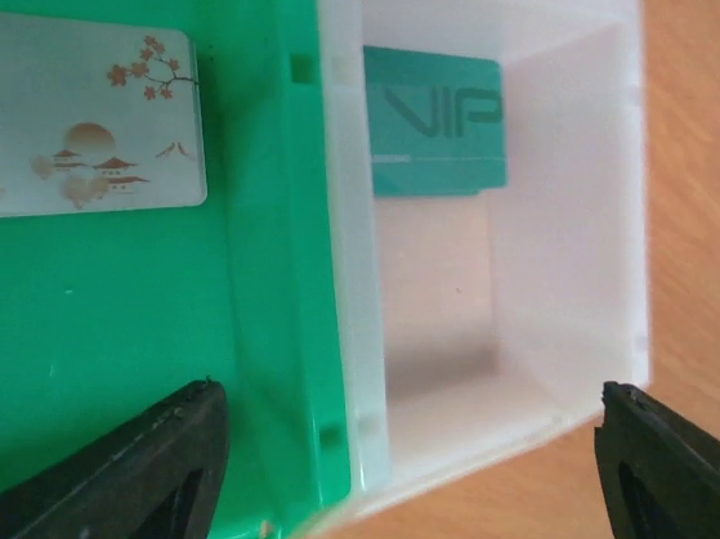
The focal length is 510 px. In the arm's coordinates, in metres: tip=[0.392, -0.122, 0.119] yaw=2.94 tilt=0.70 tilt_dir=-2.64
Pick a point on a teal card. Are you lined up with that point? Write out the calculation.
Teal card: pixel (435, 104)
Going straight down, the gripper lands at: (342, 369)
Error right in the image: about 0.063 m
Error up in the image: about 0.081 m
Image right, in the arm's axes = (cos(yaw), sin(yaw)) = (cos(2.94), sin(2.94)) = (-0.980, 0.200)
Image up, in the arm's axes = (-sin(yaw), cos(yaw)) = (-0.200, -0.980)
Move = error right * image right + error up * image up = 0.063 * (-0.980, 0.200) + 0.081 * (-0.200, -0.980) = (-0.078, -0.067) m
New position = tip + move = (0.392, -0.122) + (-0.078, -0.067) = (0.314, -0.189) m
Length of the move = sqrt((-0.078)^2 + (-0.067)^2) = 0.103 m
Lined up (within 0.02 m)? 0.103 >= 0.02, so no
